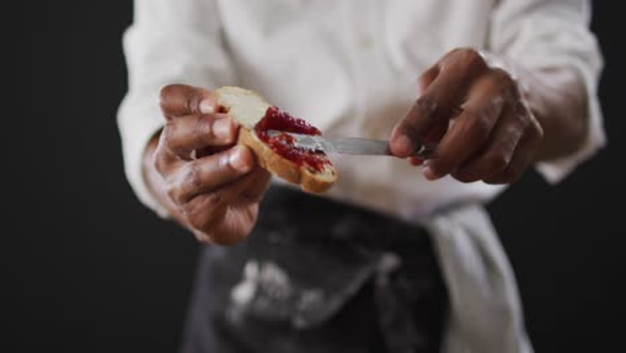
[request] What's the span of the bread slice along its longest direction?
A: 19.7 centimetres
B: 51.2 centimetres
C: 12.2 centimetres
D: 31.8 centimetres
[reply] C
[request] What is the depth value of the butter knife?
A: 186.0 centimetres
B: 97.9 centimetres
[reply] B
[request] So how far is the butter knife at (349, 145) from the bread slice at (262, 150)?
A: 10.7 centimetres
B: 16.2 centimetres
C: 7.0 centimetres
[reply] C
